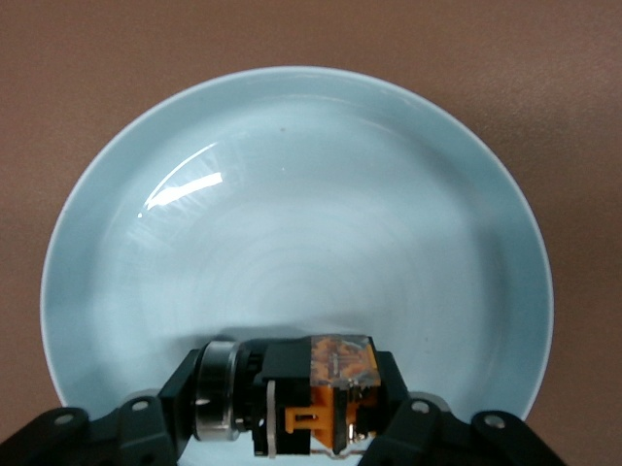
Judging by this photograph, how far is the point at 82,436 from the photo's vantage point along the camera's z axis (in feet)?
0.34

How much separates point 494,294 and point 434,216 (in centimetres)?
4.0

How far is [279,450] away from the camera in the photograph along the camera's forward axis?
12.6cm

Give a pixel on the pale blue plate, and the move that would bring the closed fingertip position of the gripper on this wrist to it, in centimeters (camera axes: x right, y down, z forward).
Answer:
(293, 194), offset (0.3, -7.8, -2.5)

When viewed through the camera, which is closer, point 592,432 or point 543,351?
point 543,351

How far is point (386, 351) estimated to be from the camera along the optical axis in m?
0.15

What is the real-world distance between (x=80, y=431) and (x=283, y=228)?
87 mm

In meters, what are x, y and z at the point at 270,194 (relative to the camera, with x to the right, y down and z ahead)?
(-0.016, -0.016, 0.139)

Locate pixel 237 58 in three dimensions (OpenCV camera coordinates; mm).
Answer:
(-28, -65, 137)

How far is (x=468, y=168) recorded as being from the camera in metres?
0.13

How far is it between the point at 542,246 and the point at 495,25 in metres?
0.08

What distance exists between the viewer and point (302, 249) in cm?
14.5

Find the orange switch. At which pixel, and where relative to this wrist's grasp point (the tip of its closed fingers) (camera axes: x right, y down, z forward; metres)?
(316, 396), offset (0.011, -0.010, -0.041)

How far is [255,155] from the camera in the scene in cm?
13.4

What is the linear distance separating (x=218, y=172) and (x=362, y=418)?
0.324 ft

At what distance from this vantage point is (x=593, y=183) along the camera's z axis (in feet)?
0.48

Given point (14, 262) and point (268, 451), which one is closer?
point (268, 451)

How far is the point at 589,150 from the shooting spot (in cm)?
14.5
